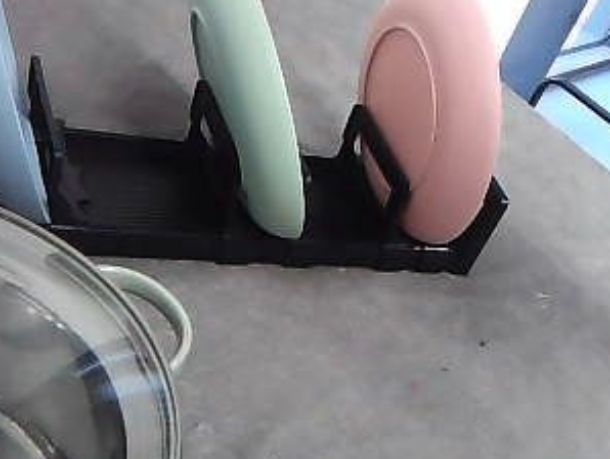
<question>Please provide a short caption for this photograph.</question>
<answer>Colourful plates in a black rack</answer>
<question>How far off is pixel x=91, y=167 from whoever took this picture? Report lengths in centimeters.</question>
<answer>70.0 cm</answer>
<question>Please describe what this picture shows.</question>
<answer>A black rack holding upright blue, green and pink plates stands on a grey surface, with a pot that has a transparent lid and a pale green handle in the lower left corner.</answer>
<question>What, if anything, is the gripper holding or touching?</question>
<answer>Nothing visible; no gripper is in view</answer>
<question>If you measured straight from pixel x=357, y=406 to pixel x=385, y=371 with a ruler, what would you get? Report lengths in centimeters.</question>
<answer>4.5 cm</answer>
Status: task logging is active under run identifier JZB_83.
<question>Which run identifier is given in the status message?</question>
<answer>JZB_83</answer>
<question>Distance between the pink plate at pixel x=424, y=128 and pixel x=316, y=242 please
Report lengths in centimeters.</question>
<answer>11.6 cm</answer>
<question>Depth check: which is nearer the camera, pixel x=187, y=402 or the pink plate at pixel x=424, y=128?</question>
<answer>Pixel x=187, y=402</answer>
